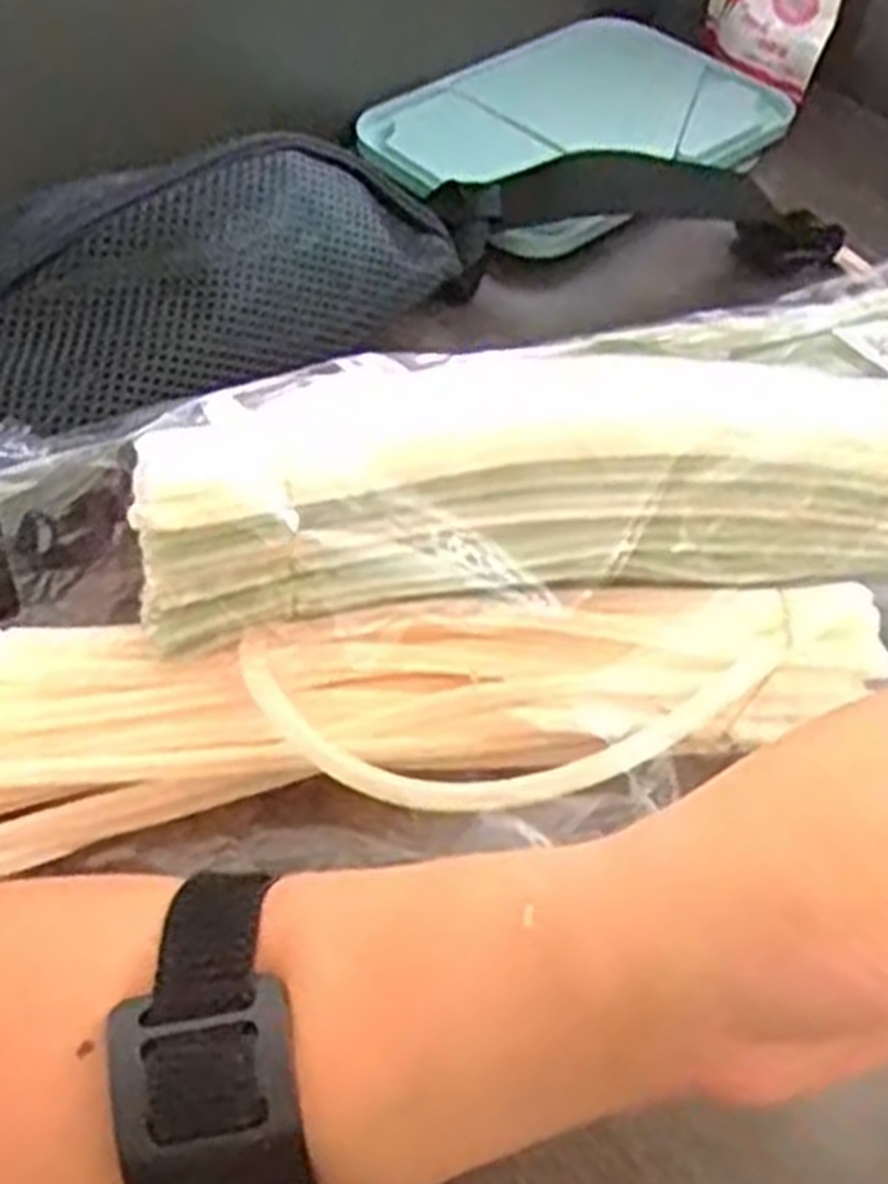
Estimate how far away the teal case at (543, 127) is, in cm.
59.0
